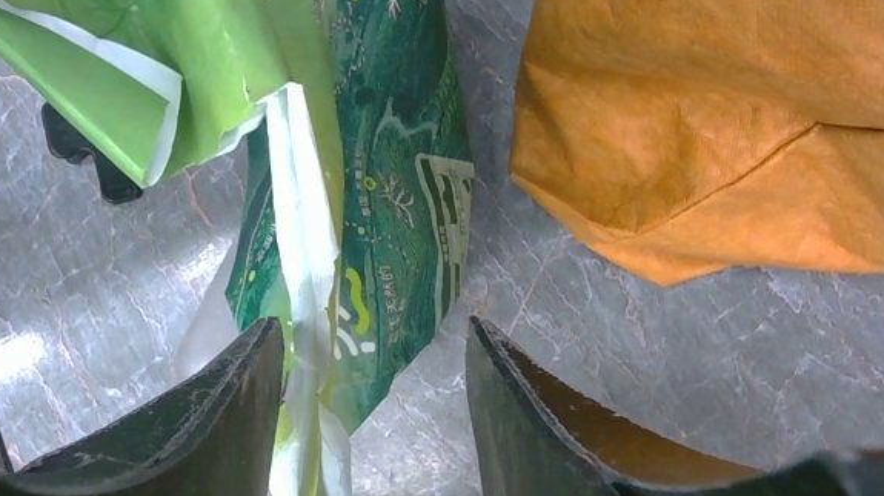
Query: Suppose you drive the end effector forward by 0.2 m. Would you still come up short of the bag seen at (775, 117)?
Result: Nope.
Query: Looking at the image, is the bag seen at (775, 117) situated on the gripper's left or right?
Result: Right.
